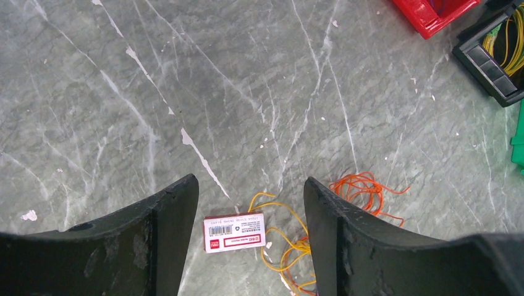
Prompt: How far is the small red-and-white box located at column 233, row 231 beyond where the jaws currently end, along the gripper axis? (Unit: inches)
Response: Around 1.5 inches forward.

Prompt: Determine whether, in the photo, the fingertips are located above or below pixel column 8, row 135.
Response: The fingertips appear below pixel column 8, row 135 in the photo.

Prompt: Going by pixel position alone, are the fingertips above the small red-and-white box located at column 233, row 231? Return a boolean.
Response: True.

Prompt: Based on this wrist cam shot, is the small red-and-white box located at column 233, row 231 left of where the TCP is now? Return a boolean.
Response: True

